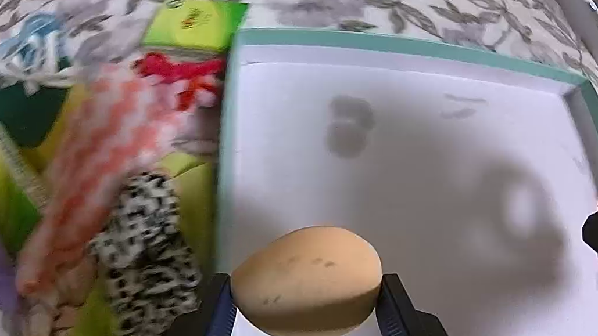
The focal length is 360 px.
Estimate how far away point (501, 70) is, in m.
0.230
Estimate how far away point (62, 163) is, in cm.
14.4
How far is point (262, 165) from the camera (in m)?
0.201
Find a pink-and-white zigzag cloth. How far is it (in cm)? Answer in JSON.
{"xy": [95, 170], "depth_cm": 14.8}
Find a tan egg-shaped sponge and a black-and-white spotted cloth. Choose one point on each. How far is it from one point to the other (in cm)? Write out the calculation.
Tan egg-shaped sponge: at (307, 289), depth ≈ 10.1 cm
Black-and-white spotted cloth: at (147, 257), depth ≈ 14.3 cm
Offset across the image ≈ 6.9 cm
Depth offset = 14.3 - 10.1 = 4.2 cm
Straight-line distance = √(offset across the image² + depth offset²) = √(6.9² + 4.2²) = 8.1 cm
